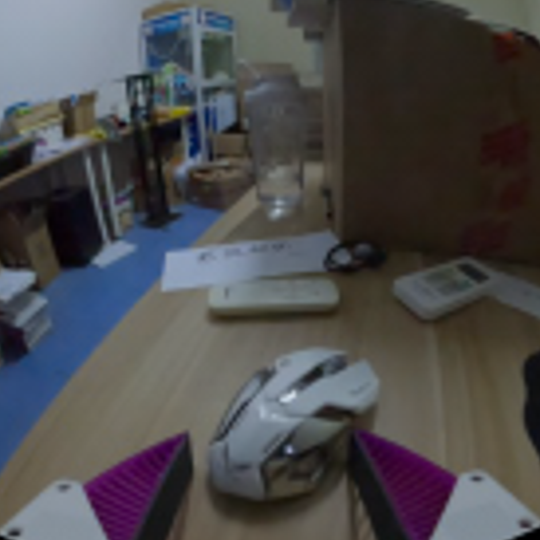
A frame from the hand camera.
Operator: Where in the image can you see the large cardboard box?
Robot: <463, 124>
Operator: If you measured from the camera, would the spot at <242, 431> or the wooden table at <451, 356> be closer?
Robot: The spot at <242, 431>
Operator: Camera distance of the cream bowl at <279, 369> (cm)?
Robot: I can't answer that: there isn't a cream bowl in the photo.
